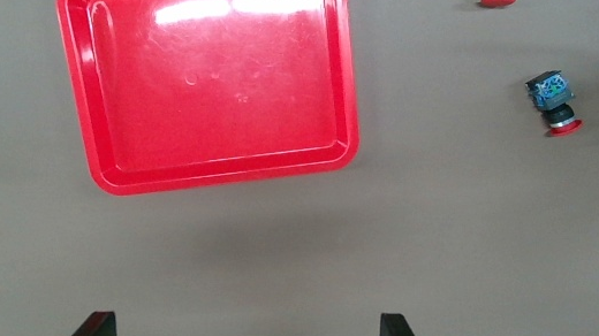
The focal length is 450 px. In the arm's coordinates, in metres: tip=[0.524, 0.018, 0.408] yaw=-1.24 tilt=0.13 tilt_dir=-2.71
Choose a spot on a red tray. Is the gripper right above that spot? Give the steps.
Red tray: pixel (212, 69)
Spot straight below the gripper: (265, 133)
Offset right in the picture ≈ -0.063 m
Offset up in the picture ≈ 0.081 m
Picture right, in the arm's axes = (cos(yaw), sin(yaw)) = (cos(-1.24), sin(-1.24)) = (0.325, -0.946)
Picture up, in the arm's axes = (-sin(yaw), cos(yaw)) = (0.946, 0.325)
Move = offset right × picture right + offset up × picture up = -0.063 × (0.325, -0.946) + 0.081 × (0.946, 0.325) = (0.056, 0.086) m
Target = tip + move = (0.524, 0.018) + (0.056, 0.086) = (0.580, 0.104) m
Length of the move = √(0.056² + 0.086²) = 0.103 m
Lined up (within 0.02 m)? 0.103 ≥ 0.02, so no
